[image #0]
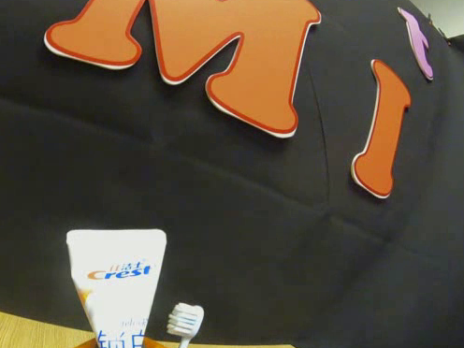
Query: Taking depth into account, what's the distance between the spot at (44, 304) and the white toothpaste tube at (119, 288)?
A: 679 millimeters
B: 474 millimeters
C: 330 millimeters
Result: C
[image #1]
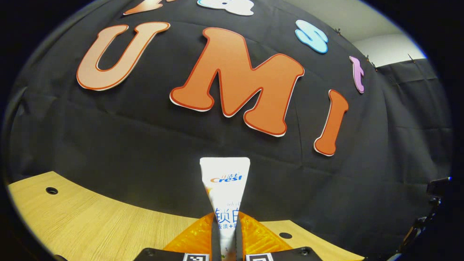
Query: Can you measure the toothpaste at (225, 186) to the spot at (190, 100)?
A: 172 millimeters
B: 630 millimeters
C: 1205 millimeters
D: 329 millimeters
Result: D
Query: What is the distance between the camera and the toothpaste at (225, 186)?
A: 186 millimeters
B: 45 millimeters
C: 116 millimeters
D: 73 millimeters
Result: C
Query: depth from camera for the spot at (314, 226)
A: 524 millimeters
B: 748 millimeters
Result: A
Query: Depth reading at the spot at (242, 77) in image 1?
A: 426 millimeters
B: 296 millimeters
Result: A
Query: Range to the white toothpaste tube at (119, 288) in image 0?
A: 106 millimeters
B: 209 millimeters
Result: A
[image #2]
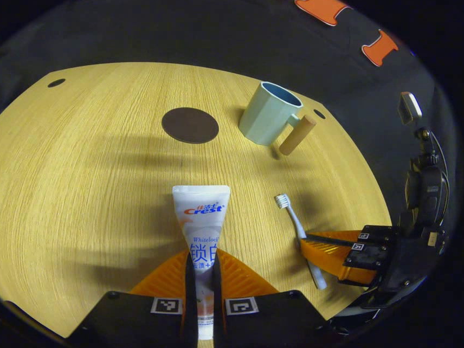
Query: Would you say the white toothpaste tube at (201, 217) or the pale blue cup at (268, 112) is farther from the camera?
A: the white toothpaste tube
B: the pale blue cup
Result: B
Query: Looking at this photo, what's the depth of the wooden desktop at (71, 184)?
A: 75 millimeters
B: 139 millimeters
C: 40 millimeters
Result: B
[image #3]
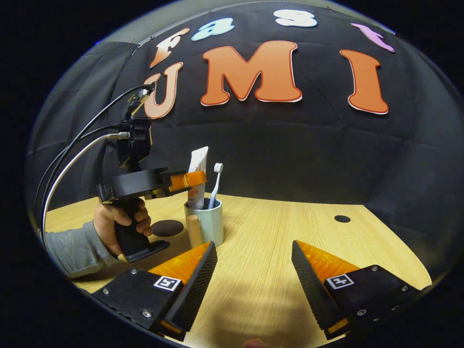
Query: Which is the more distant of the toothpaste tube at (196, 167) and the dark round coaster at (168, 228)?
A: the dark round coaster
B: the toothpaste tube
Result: A
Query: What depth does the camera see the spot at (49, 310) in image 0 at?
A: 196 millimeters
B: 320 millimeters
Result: B
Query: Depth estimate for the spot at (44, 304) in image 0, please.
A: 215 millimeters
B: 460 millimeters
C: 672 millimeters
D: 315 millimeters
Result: D
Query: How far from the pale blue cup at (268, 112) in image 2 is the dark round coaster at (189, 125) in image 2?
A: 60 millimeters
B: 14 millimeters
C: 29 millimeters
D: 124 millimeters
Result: D
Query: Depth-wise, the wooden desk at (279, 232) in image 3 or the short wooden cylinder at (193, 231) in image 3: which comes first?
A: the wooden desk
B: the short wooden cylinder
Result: B
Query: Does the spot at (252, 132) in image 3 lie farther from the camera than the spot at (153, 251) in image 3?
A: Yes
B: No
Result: A
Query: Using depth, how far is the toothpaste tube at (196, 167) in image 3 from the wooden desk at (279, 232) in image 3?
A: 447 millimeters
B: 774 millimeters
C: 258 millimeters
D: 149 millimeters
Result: C
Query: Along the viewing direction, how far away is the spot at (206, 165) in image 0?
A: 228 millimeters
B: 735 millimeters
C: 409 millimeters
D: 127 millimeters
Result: C
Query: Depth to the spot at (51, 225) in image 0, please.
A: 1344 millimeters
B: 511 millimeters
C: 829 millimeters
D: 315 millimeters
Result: D
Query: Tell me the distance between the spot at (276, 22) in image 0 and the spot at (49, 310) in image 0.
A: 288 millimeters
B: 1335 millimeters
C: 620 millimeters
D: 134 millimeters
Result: C
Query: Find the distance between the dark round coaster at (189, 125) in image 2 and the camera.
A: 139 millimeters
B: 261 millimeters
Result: B
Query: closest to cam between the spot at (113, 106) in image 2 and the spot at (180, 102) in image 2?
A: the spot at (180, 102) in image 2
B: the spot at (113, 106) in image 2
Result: B
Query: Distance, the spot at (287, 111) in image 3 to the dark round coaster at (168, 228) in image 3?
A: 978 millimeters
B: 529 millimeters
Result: B
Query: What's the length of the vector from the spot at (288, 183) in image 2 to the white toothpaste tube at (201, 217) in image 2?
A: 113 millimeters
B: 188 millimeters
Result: B
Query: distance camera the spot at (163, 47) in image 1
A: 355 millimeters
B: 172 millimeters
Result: A
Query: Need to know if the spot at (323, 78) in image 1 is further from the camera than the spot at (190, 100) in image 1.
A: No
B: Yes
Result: B
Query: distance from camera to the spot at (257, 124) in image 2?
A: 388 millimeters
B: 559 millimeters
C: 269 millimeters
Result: C
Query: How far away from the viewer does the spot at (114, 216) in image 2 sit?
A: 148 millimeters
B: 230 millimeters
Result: A
